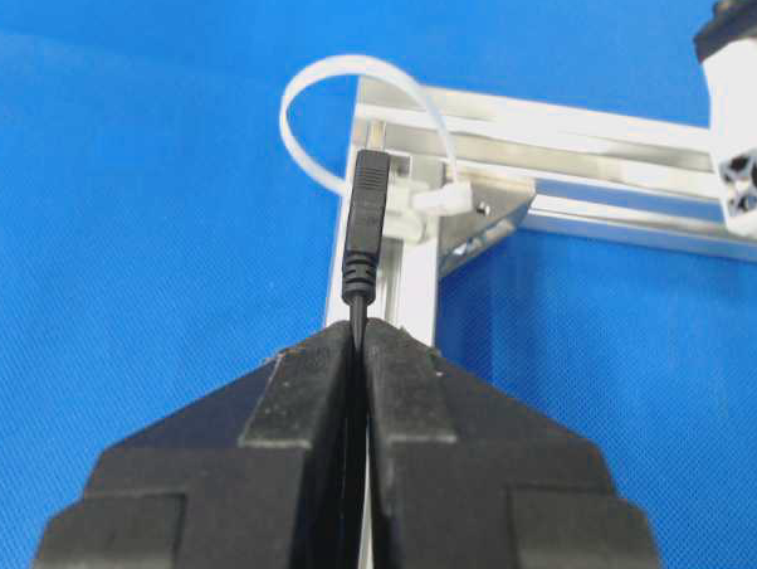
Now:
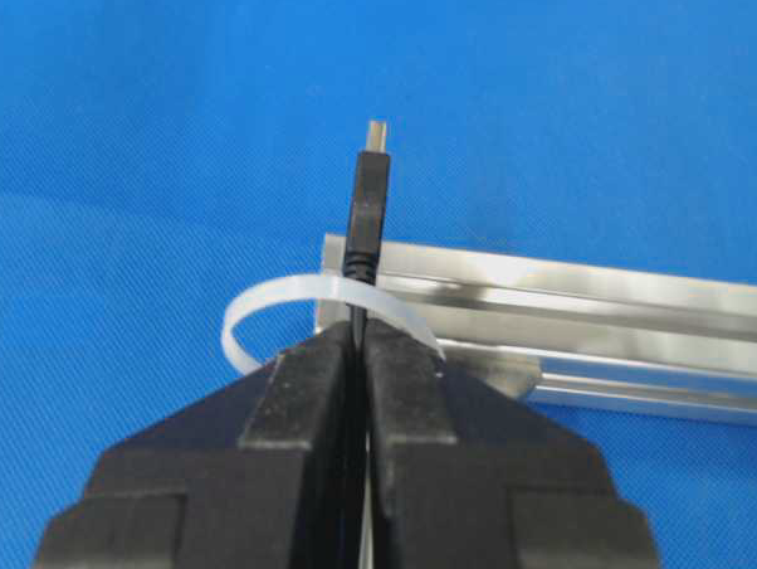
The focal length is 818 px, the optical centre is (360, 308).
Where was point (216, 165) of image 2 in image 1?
[250, 36]
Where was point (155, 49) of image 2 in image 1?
out of view
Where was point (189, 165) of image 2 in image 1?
[226, 36]
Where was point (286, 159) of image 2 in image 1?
[308, 32]
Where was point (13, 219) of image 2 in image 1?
[79, 76]
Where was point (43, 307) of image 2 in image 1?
[108, 144]
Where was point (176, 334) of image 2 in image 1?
[220, 166]
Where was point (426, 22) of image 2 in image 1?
out of view
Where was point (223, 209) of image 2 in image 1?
[256, 71]
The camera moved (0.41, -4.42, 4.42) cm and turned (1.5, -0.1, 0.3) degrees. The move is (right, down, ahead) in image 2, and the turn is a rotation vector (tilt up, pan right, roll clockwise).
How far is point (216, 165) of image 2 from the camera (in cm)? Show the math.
In image 1: (250, 36)
Lens distortion: small
Corrected for the turn = (250, 36) rotated by (-1.5, 0.1, -0.3) degrees = (251, 60)
Disparity in y = 60 − 165 = -105 px
Pixels from centre = 60 − 308 = -248 px
Depth = (focal length × move down − pixels from centre × move ahead) / disparity = (818 × (-4.42) − (-248) × 4.42) / (-105) = (-3615.56 − (-1096.16)) / (-105) = -2519.4 / (-105) = 24.0 cm
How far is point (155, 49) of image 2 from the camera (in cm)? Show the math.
In image 1: out of view, so can't triangulate
Depth by eye ≈ 26.6 cm
